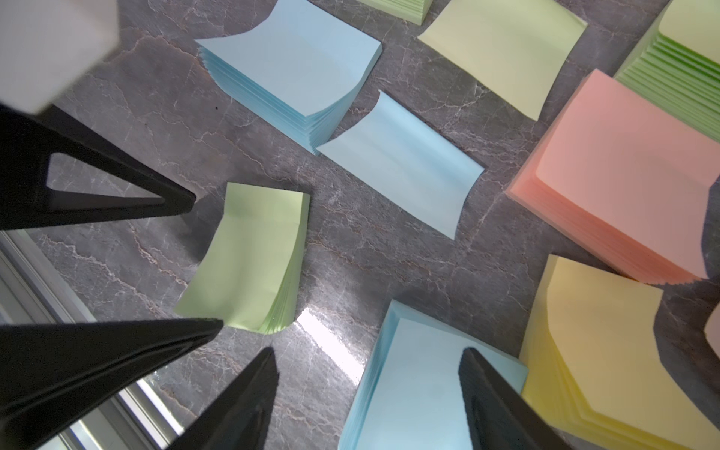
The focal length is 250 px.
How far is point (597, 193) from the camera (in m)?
0.126
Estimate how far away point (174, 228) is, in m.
0.179
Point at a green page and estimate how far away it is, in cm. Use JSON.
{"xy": [233, 291], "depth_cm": 15.2}
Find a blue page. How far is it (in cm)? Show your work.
Position in the image: (391, 150)
Edge pixels: (355, 125), (464, 200)
Size in the image = √((464 - 355)² + (200 - 125)²) = 132 px
Physical size ≈ 8.0 cm
Distance = focal length × physical size / size in the image = 250 × 8.0 / 132 = 15.2 cm
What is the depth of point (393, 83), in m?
0.169
